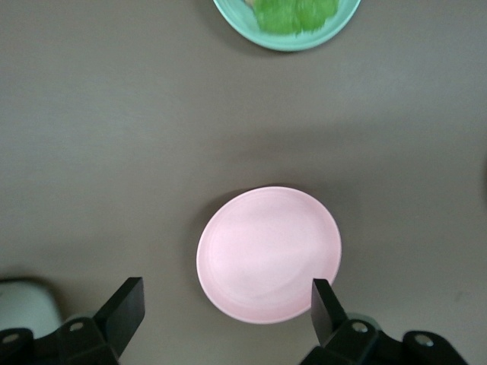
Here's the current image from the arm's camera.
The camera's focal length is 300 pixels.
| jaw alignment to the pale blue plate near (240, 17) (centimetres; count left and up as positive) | (-0.4, +23.9) |
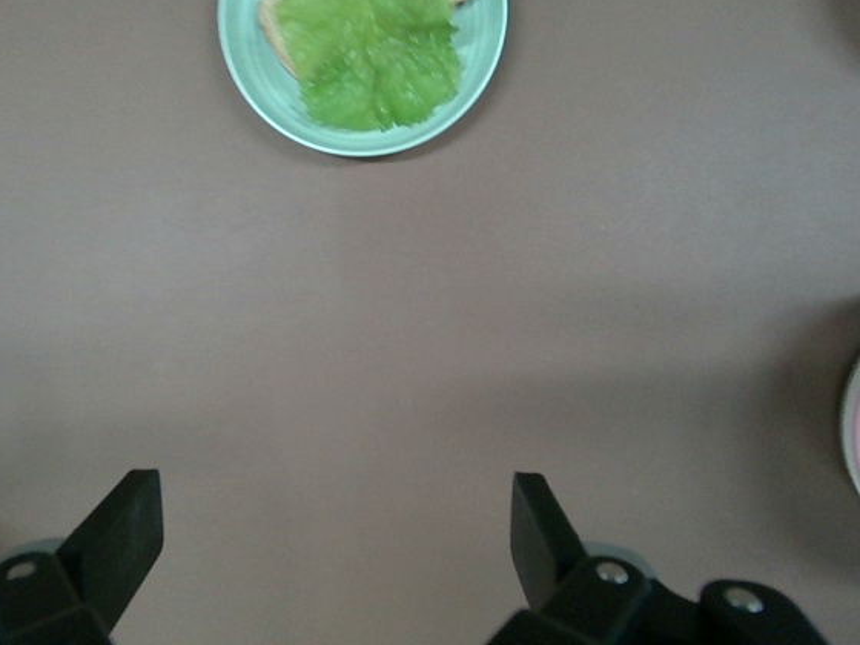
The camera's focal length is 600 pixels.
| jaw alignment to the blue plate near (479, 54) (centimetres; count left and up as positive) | (-8.3, +19.7) |
